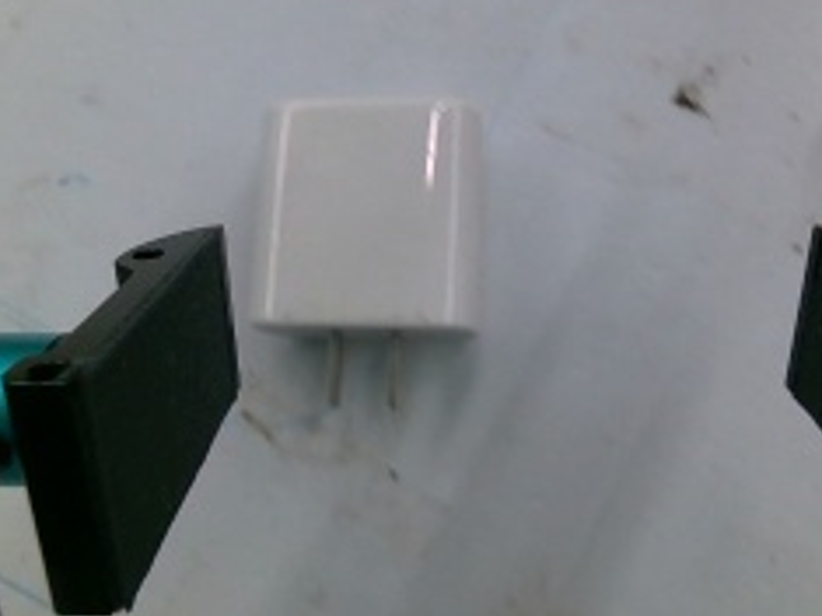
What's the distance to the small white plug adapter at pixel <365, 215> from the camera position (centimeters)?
15.8 cm
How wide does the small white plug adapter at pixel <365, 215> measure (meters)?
0.045 m
